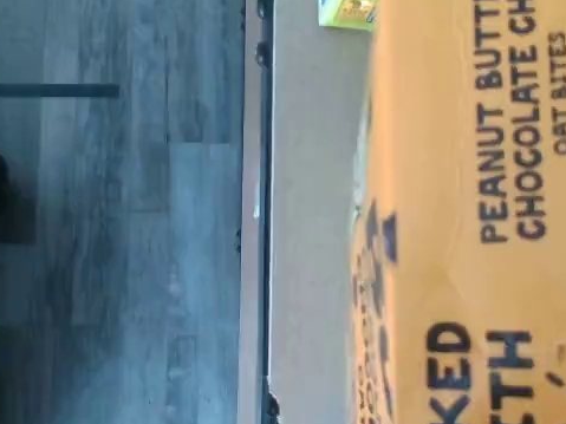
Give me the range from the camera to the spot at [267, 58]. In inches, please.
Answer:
It's roughly 11.5 in from the lens.
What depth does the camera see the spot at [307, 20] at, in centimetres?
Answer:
Estimated at 27.9 cm.
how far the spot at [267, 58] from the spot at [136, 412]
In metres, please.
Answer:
I'd say 0.726 m.
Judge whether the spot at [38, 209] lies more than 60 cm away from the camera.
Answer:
yes
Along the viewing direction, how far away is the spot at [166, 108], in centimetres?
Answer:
It's 98.8 cm away.
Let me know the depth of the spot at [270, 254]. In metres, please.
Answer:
0.266 m.
